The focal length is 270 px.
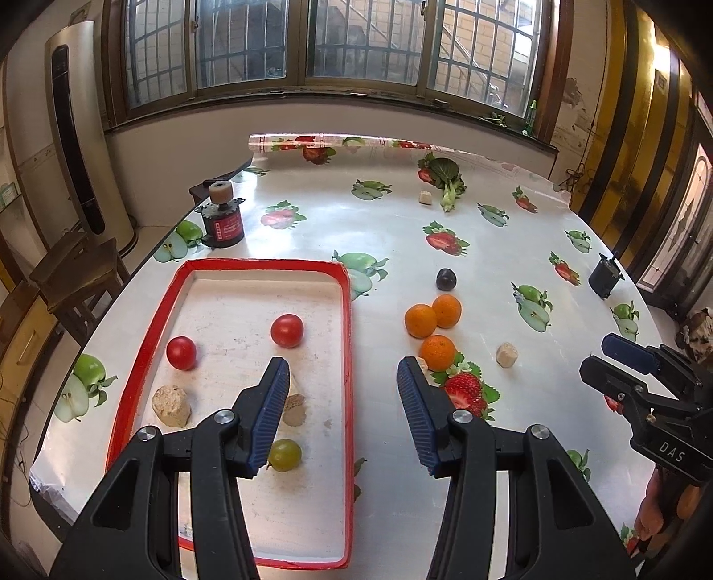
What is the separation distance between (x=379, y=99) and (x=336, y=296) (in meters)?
1.151

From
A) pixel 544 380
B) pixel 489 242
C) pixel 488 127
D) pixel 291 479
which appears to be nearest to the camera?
pixel 291 479

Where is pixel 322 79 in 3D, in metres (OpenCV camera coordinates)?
(-0.101, -1.071, 1.074)

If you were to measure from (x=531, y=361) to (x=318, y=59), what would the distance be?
5.076 ft

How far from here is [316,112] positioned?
1.107 meters

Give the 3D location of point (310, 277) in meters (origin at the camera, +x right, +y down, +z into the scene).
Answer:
(-0.038, -0.018, 0.324)

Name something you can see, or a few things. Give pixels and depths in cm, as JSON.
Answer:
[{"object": "green grape", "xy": [285, 454], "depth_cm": 17.6}, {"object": "red-rimmed tray", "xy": [345, 357], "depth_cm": 24.5}, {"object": "dark plum", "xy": [446, 279], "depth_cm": 32.1}, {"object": "black-red cylinder", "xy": [223, 219], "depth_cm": 34.3}, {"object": "cork cube", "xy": [426, 197], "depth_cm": 48.6}]

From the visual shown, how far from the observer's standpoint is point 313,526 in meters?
0.152

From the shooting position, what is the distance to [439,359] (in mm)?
241

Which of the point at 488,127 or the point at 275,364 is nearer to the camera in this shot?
the point at 275,364

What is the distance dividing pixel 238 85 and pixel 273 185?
3.832ft

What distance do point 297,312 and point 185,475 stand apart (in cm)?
20.4

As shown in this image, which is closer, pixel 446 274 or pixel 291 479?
pixel 291 479

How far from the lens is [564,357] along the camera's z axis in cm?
26.6

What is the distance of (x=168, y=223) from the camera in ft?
5.487

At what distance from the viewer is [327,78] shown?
3.511 ft

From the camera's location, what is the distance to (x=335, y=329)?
0.936 feet

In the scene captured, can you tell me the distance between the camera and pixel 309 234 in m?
0.401
